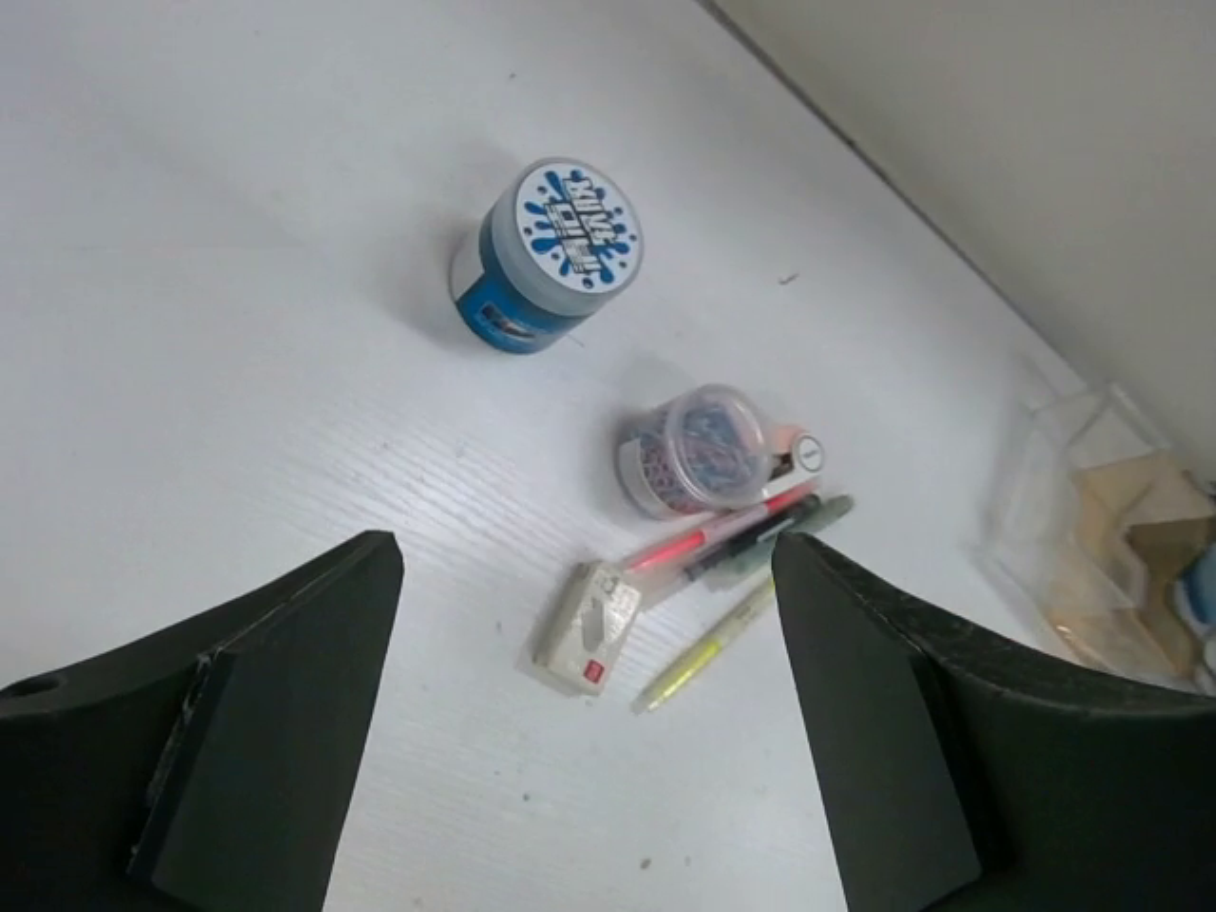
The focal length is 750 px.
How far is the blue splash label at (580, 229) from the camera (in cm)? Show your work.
Real size ≈ 5.8 cm
Opposite edges: (534, 171), (624, 284)
Size in the image = √((624 − 534)² + (284 − 171)²) = 144 px
Distance from the camera = focal length × real size ÷ size in the image = 750 × 5.8 ÷ 144 = 30.2 cm
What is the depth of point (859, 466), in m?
0.476
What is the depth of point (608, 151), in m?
0.417
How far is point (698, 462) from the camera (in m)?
0.350
